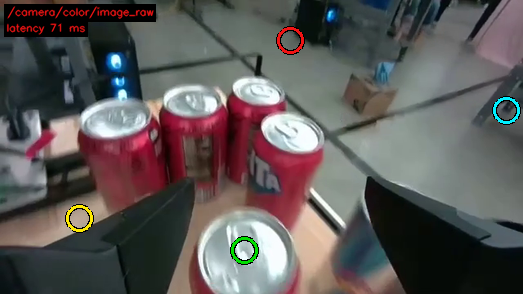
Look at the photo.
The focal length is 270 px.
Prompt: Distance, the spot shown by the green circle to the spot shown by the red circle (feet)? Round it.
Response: 11

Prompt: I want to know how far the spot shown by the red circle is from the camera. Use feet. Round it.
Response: 10

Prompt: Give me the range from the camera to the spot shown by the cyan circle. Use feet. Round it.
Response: 8

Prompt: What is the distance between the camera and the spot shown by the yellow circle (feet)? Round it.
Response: 1

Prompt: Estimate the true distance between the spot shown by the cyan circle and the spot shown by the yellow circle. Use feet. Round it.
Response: 11

